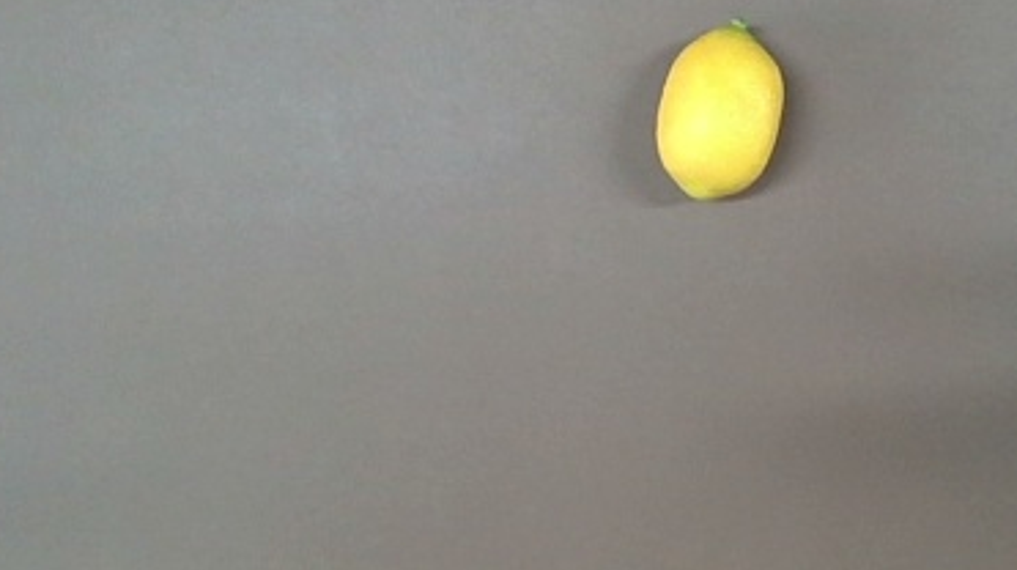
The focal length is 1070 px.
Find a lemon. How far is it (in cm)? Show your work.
Position in the image: (722, 105)
Edges: (702, 199), (738, 22)
Apparent span = √((738 − 702)² + (199 − 22)²) = 181 px
Physical span ≈ 9.2 cm
Distance = focal length × physical span ÷ apparent span = 1070 × 9.2 ÷ 181 = 54.4 cm
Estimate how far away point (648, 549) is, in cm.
61.0
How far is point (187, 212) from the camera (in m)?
0.592
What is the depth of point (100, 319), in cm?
60.0
